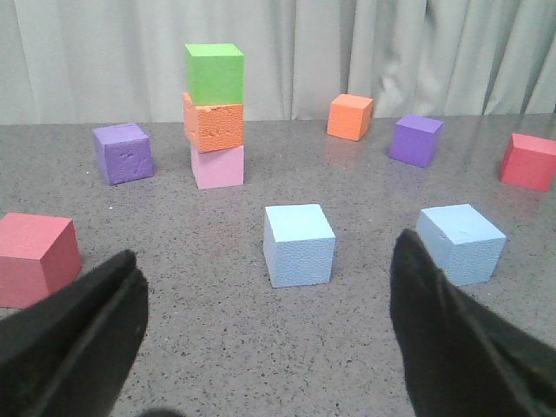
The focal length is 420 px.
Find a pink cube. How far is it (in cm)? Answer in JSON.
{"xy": [217, 168], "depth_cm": 57.0}
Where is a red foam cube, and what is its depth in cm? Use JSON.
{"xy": [527, 167], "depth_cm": 62.5}
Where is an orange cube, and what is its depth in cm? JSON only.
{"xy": [350, 110], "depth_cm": 72.7}
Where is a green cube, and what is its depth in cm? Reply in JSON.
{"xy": [215, 64], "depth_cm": 49.8}
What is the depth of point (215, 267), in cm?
44.5
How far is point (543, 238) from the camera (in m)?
0.526
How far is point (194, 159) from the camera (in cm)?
57.9
